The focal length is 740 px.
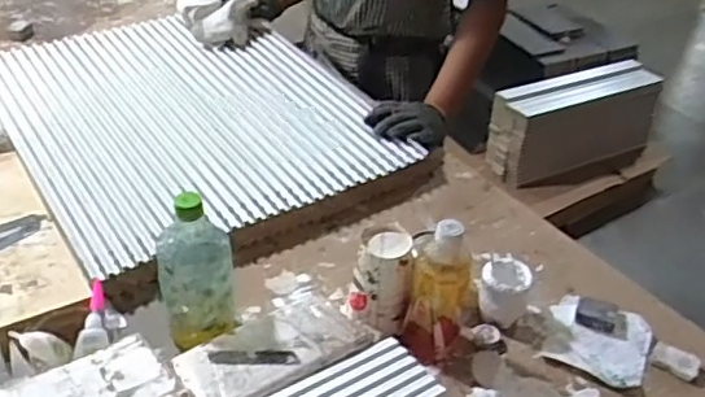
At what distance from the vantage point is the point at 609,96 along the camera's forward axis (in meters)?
2.75

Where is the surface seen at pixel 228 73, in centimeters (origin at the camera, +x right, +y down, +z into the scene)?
(-23.0, -23.2, 136.7)

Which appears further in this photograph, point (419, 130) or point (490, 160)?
point (490, 160)

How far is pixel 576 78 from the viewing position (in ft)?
9.18

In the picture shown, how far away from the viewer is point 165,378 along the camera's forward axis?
727 millimetres

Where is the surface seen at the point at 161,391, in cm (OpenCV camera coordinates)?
(-18.6, 18.7, 71.6)

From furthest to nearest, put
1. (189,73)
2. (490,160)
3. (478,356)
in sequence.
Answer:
(490,160) → (189,73) → (478,356)

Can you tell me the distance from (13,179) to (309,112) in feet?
1.57

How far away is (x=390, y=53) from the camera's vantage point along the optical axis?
1423 mm

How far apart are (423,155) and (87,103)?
577 mm

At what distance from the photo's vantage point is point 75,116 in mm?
1213

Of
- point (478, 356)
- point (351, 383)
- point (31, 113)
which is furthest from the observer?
point (31, 113)

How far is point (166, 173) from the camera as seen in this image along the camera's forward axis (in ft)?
3.62

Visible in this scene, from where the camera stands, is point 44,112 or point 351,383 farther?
point 44,112

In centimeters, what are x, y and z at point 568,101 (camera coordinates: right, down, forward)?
(82.3, -36.8, 280.7)

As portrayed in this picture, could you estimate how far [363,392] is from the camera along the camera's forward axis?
0.80 m

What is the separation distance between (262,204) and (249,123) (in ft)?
0.75

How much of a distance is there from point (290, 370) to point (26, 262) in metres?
0.35

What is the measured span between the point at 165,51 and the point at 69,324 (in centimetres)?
71.6

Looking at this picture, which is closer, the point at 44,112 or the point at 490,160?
the point at 44,112

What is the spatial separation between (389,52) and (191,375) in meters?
0.83

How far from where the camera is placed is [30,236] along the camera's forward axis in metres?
0.92

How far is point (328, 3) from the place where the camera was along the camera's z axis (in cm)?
144.7
